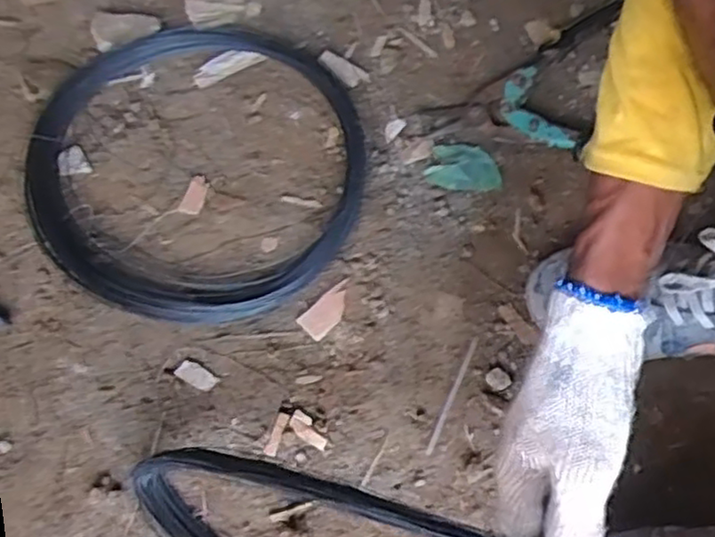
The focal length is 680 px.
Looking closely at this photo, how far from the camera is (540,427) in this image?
1.195ft

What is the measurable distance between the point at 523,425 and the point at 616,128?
0.165 meters

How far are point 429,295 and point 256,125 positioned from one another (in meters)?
0.239

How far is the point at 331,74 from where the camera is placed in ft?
2.261

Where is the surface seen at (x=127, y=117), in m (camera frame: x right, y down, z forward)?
(-0.225, -0.147, 0.669)

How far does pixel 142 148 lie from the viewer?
2.136 feet

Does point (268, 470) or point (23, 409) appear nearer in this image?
point (268, 470)

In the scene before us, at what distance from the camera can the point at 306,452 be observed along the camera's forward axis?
20.91 inches

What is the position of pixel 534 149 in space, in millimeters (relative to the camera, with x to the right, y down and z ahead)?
(167, -112, 645)

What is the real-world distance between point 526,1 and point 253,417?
20.31 inches

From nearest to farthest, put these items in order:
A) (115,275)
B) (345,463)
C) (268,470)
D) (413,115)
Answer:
(268,470) → (345,463) → (115,275) → (413,115)

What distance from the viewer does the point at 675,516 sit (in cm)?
48.0

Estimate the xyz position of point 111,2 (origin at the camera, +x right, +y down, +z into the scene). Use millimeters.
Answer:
(-263, -285, 732)

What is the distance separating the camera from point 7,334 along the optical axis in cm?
56.9

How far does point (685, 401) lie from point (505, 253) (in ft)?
0.610

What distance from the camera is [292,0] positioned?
2.405 ft

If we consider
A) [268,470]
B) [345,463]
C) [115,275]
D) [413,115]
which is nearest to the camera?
[268,470]

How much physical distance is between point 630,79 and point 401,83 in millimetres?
371

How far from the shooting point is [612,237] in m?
0.354

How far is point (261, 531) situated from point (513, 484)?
8.27 inches

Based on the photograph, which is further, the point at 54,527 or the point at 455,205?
the point at 455,205

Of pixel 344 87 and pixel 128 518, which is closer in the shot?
pixel 128 518

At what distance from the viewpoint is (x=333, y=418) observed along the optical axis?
544 millimetres
